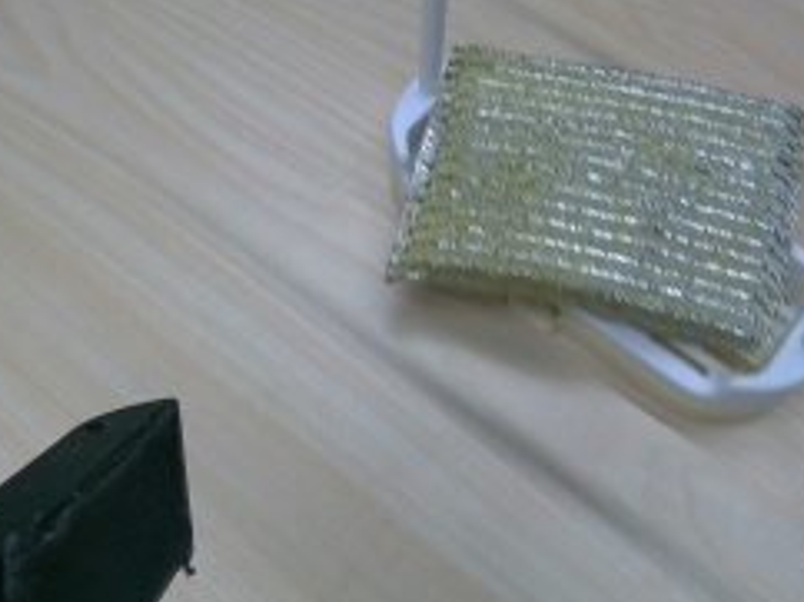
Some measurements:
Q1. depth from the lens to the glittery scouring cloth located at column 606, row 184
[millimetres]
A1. 232

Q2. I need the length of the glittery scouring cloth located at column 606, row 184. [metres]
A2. 0.123

